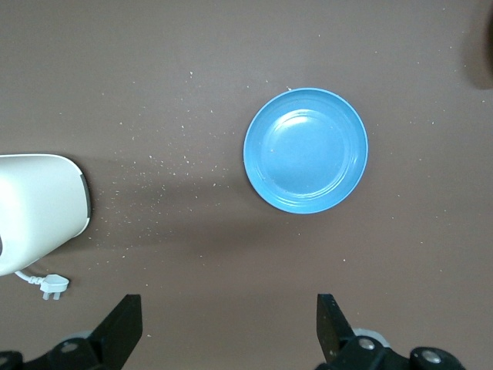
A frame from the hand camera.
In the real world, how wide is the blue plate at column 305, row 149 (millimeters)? 198 millimeters
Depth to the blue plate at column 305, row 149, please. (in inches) 19.2 inches
